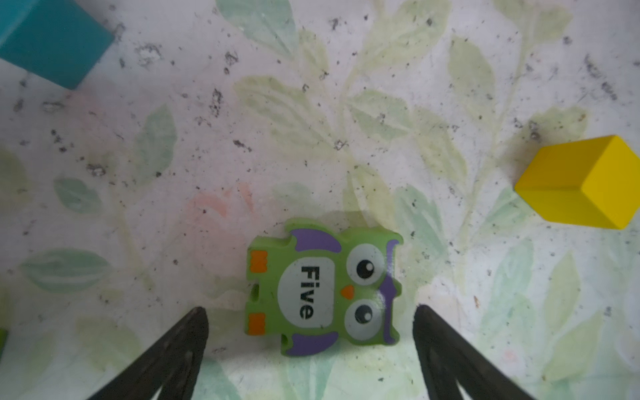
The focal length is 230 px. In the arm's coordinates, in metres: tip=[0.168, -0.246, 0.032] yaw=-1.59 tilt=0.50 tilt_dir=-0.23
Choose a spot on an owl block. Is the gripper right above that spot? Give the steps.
Owl block: pixel (323, 291)
Spot straight below the gripper: (309, 317)
Gap right in the image: about 0.007 m
Gap up in the image: about 0.010 m
Image right, in the arm's axes = (cos(yaw), sin(yaw)) = (cos(-1.59), sin(-1.59)) = (-0.019, -1.000)
Image up, in the arm's axes = (-sin(yaw), cos(yaw)) = (1.000, -0.019)
Move = gap right * image right + gap up * image up = 0.007 * (-0.019, -1.000) + 0.010 * (1.000, -0.019) = (0.010, -0.007) m
New position = tip + move = (0.168, -0.246) + (0.010, -0.007) = (0.178, -0.253) m
Length of the move = sqrt(0.010^2 + (-0.007)^2) = 0.012 m
Lined up (within 0.02 m)? 0.012 < 0.02, so yes
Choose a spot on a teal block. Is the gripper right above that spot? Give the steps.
Teal block: pixel (52, 37)
Spot straight below the gripper: (309, 317)
Gap right in the image: about -0.098 m
Gap up in the image: about 0.106 m
Image right, in the arm's axes = (cos(yaw), sin(yaw)) = (cos(-1.59), sin(-1.59)) = (-0.019, -1.000)
Image up, in the arm's axes = (-sin(yaw), cos(yaw)) = (1.000, -0.019)
Move = gap right * image right + gap up * image up = -0.098 * (-0.019, -1.000) + 0.106 * (1.000, -0.019) = (0.108, 0.096) m
New position = tip + move = (0.168, -0.246) + (0.108, 0.096) = (0.276, -0.150) m
Length of the move = sqrt(0.108^2 + 0.096^2) = 0.144 m
Lined up (within 0.02 m)? 0.144 >= 0.02, so no
